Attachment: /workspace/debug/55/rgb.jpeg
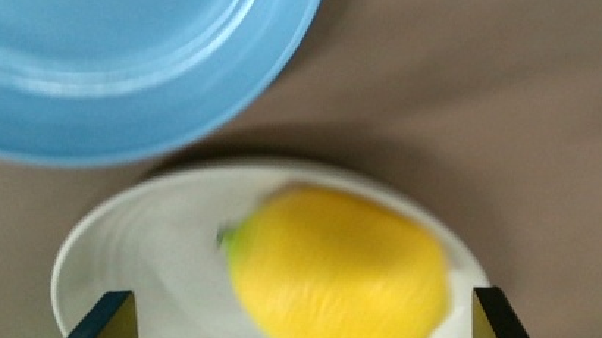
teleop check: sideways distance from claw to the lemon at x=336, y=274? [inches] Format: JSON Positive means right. {"right_in": 0.3}
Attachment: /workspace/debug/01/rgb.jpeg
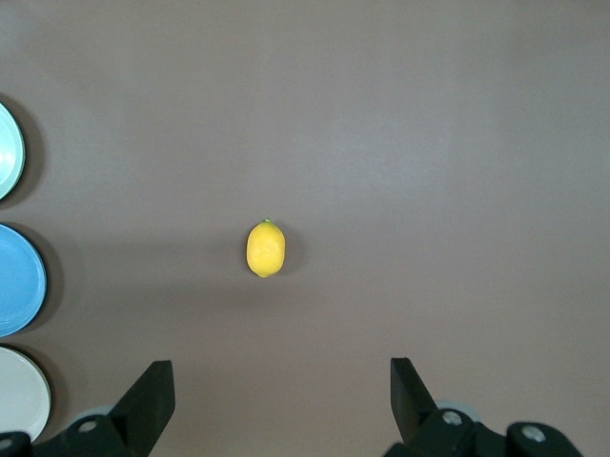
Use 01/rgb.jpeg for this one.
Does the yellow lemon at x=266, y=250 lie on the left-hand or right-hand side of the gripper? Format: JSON {"result": "left"}
